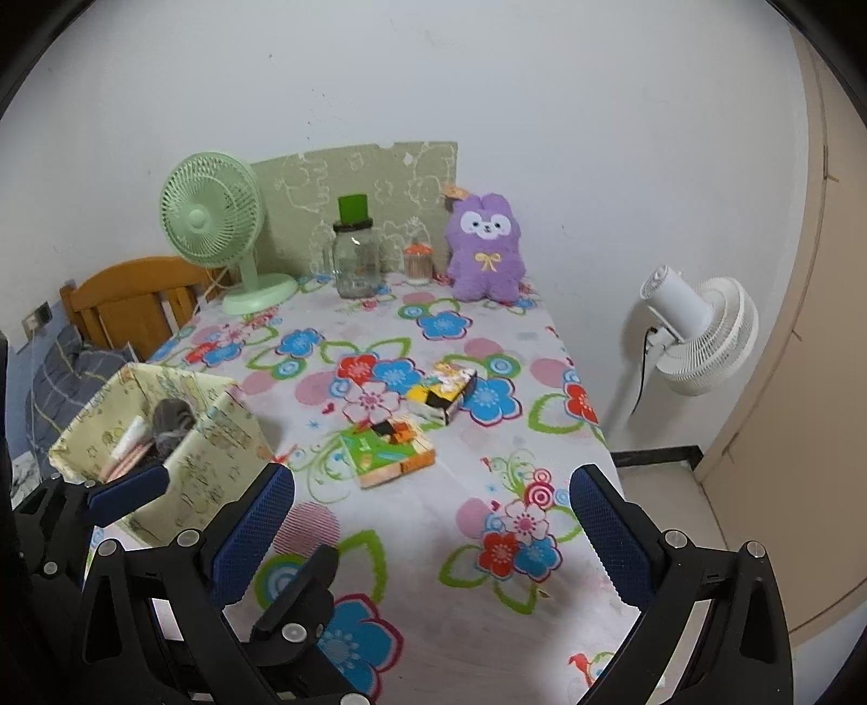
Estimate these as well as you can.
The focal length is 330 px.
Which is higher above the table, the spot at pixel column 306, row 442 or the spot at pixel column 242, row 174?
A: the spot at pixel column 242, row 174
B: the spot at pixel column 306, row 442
A
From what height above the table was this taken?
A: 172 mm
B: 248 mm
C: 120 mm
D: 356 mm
B
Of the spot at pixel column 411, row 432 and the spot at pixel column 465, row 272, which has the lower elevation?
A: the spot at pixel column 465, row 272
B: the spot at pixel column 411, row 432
B
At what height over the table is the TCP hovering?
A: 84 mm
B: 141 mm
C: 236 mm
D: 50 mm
B
